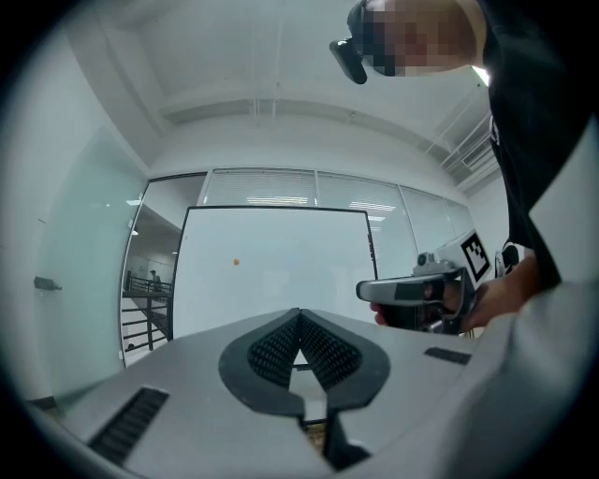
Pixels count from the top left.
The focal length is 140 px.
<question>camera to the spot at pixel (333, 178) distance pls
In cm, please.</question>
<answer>Its depth is about 141.8 centimeters.</answer>
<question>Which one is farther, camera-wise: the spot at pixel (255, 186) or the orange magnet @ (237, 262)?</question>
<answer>That's the spot at pixel (255, 186).</answer>
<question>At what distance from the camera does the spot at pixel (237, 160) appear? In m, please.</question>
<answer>Somewhere near 1.340 meters.</answer>
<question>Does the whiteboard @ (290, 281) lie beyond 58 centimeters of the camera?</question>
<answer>Yes.</answer>
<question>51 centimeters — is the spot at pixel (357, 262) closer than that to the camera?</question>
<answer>No.</answer>
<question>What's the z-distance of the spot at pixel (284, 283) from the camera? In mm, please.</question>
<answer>That's 721 millimeters.</answer>
